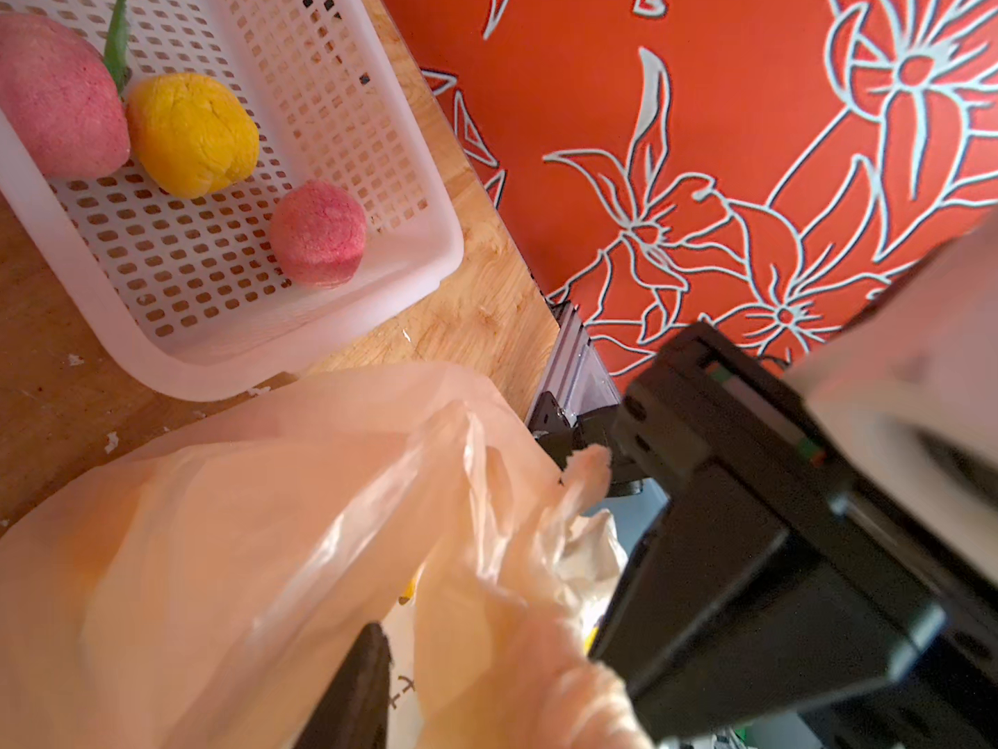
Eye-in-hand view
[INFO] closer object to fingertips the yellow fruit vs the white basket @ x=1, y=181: white basket
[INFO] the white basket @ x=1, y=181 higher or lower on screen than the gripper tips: higher
